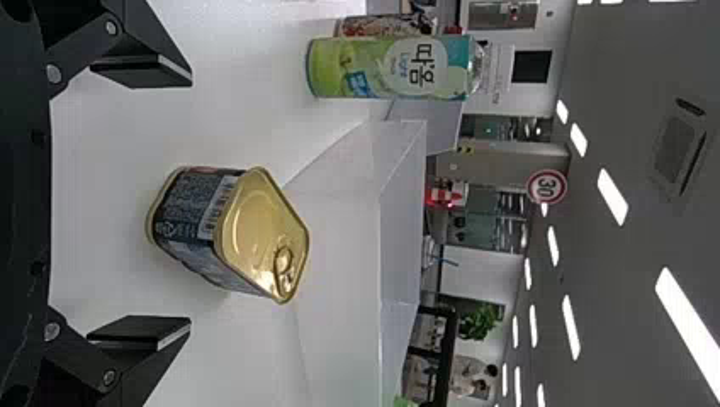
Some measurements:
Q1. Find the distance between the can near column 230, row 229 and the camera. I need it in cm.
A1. 18 centimeters.

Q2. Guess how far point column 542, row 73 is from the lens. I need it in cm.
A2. 916 centimeters.

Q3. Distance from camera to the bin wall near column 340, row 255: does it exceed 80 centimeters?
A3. No.

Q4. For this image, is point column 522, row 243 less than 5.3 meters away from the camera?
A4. No.

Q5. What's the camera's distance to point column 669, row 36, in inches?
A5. 153 inches.

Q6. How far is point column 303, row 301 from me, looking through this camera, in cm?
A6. 37 centimeters.

